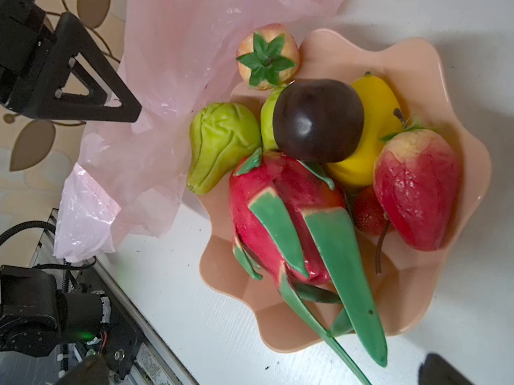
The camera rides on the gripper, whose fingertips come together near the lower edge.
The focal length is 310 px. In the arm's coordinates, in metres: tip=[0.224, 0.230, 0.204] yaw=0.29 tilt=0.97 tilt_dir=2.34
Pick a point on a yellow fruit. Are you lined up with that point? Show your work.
Yellow fruit: at (354, 172)
Going straight down, the gripper lands at: (365, 344)
Offset right in the picture ≈ -0.003 m
Offset up in the picture ≈ 0.112 m
Picture right, in the arm's axes = (cos(yaw), sin(yaw)) = (cos(0.29), sin(0.29)) = (0.958, 0.286)
Picture up, in the arm's axes = (-sin(yaw), cos(yaw)) = (-0.286, 0.958)
Move = offset right × picture right + offset up × picture up = -0.003 × (0.958, 0.286) + 0.112 × (-0.286, 0.958) = (-0.035, 0.106) m
Target = tip + move = (0.224, 0.230) + (-0.035, 0.106) = (0.189, 0.336) m
Distance to move = √((-0.035)² + 0.106²) = 0.112 m
Lined up (within 0.02 m)? 0.112 ≥ 0.02, so no
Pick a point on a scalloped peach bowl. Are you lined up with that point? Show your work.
Scalloped peach bowl: at (407, 65)
Going straight down, the gripper lands at: (365, 344)
Offset right in the picture ≈ 0.046 m
Offset up in the picture ≈ 0.182 m
Picture right, in the arm's axes = (cos(yaw), sin(yaw)) = (cos(0.29), sin(0.29)) = (0.958, 0.286)
Picture up, in the arm's axes = (-sin(yaw), cos(yaw)) = (-0.286, 0.958)
Move = offset right × picture right + offset up × picture up = 0.046 × (0.958, 0.286) + 0.182 × (-0.286, 0.958) = (-0.008, 0.188) m
Target = tip + move = (0.224, 0.230) + (-0.008, 0.188) = (0.216, 0.418) m
Distance to move = √((-0.008)² + 0.188²) = 0.188 m
Lined up (within 0.02 m)? 0.188 ≥ 0.02, so no
